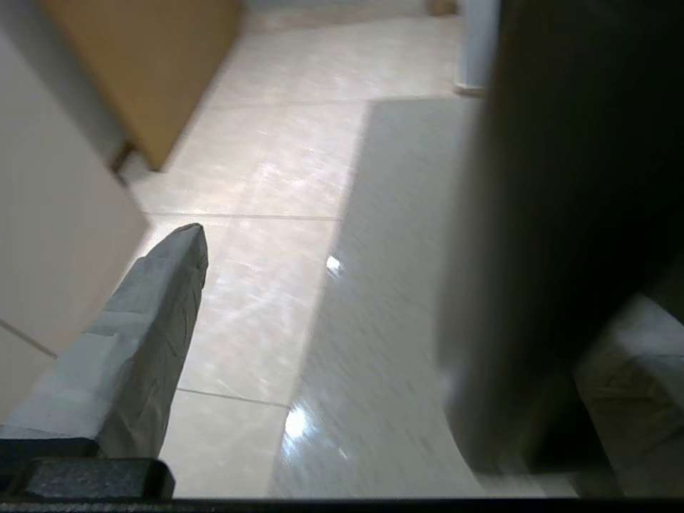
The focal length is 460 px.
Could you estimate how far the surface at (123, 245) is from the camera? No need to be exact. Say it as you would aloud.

one hundred forty-nine centimetres

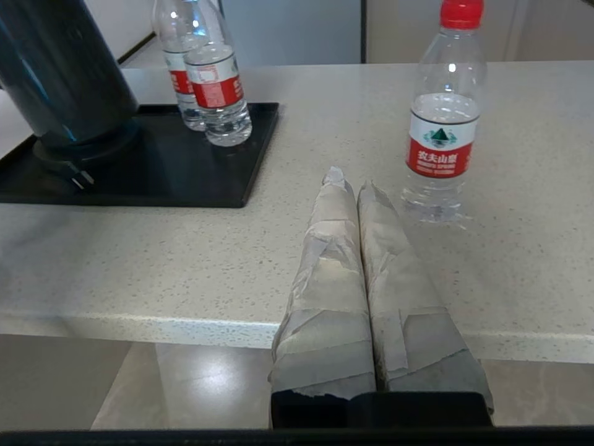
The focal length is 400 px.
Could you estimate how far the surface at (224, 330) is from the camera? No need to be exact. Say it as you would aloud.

thirty-five centimetres

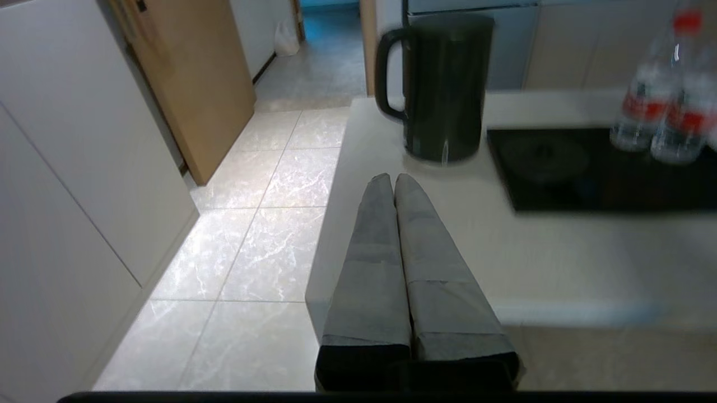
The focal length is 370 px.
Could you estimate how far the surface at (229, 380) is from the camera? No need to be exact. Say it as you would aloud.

one hundred twenty-six centimetres

